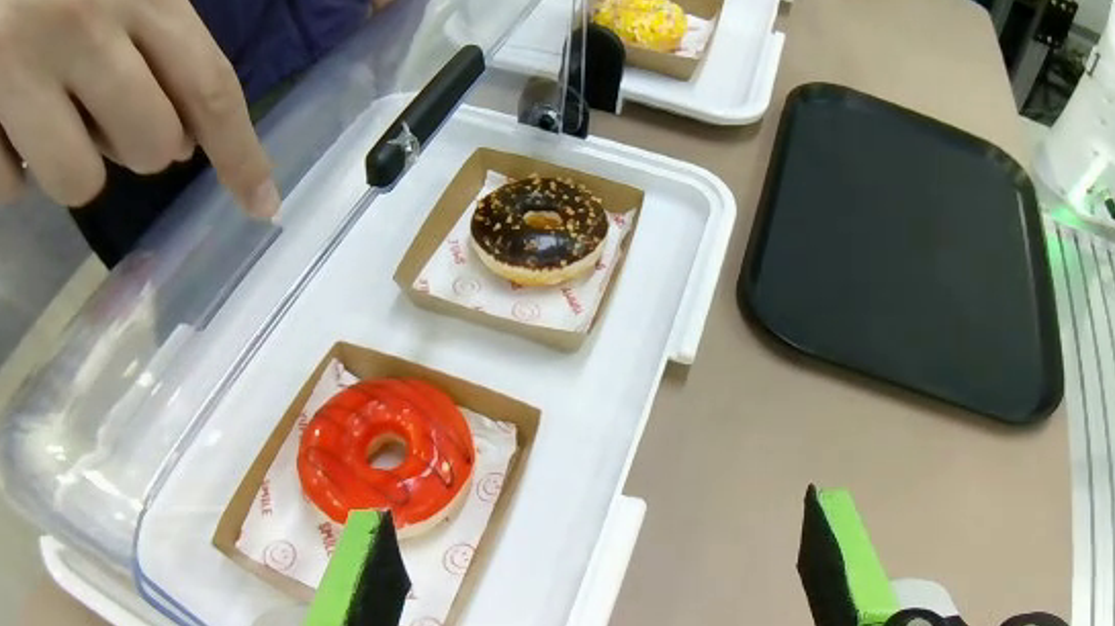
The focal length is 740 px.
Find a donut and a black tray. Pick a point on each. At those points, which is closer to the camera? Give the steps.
Donut: at (383, 414), depth: about 38.9 cm
Black tray: at (897, 262), depth: about 54.2 cm
Compare the depths: 38.9 < 54.2
Closer to the camera: donut
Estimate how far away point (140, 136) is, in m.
0.188
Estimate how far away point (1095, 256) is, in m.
0.784
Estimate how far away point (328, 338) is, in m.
0.469
